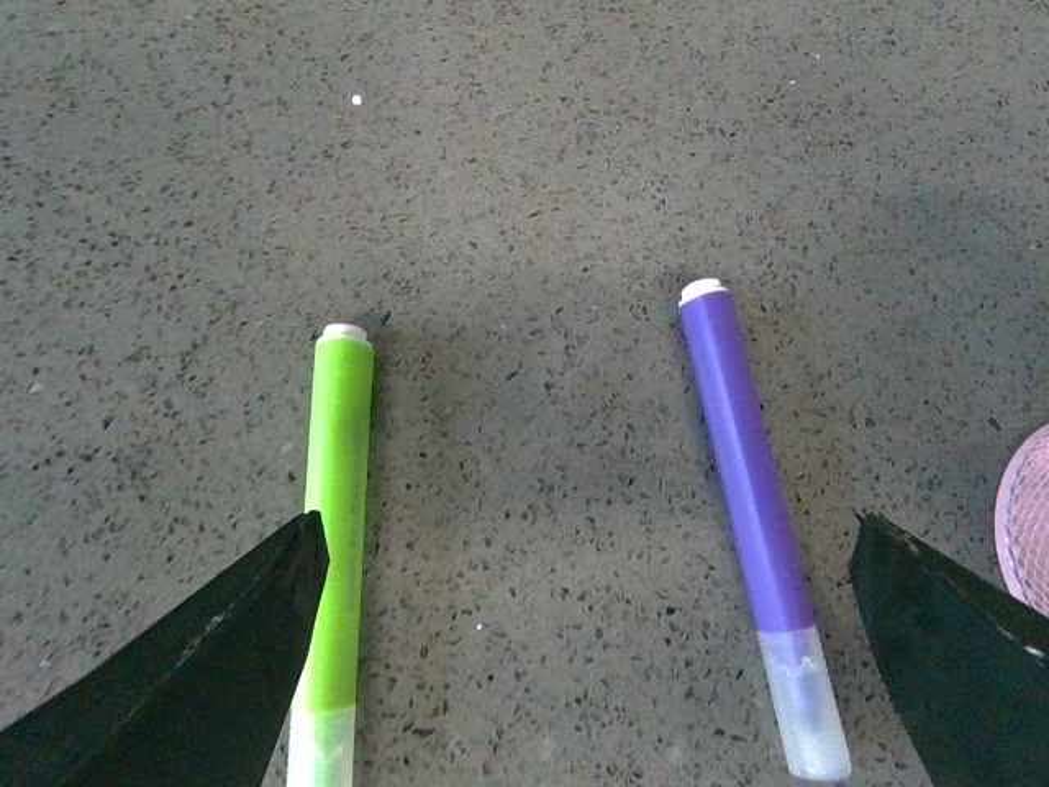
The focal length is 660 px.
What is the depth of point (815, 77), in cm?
21.8
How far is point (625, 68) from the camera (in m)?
0.215
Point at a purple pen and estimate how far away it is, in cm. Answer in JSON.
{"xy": [792, 651], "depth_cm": 15.8}
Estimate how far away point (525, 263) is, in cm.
19.3
